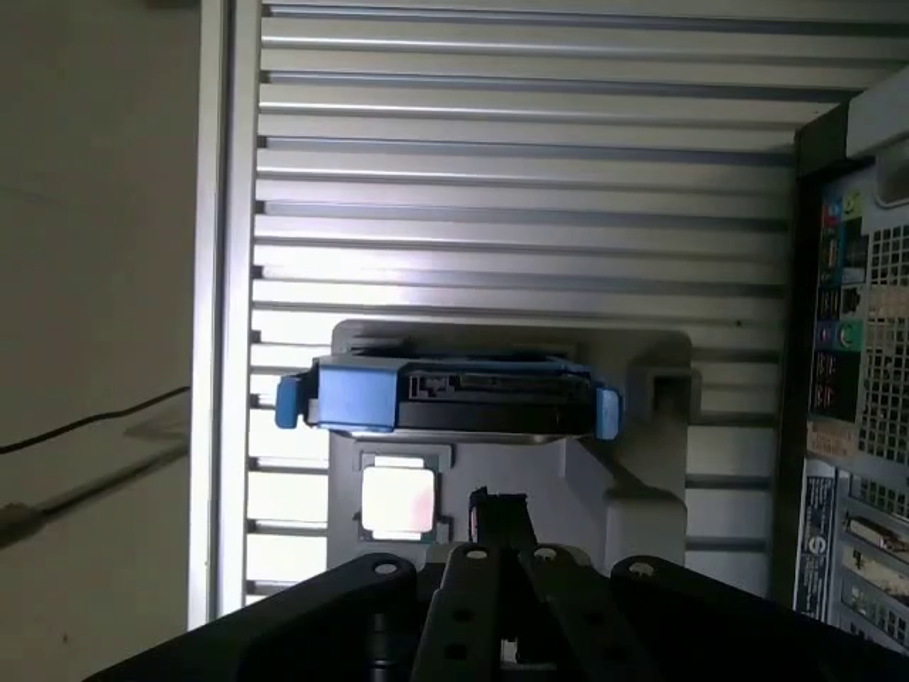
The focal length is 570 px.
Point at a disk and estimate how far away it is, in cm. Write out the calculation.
Location: (469, 398)
Endpoints: (278, 392), (617, 400)
Span in the image = √((617 − 278)² + (400 − 392)²) = 339 px
Real span ≈ 11.0 cm
Distance = focal length × real span / span in the image = 570 × 11.0 / 339 = 18.5 cm
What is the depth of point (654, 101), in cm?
33.5
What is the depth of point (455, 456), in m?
0.338
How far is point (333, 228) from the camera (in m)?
0.343
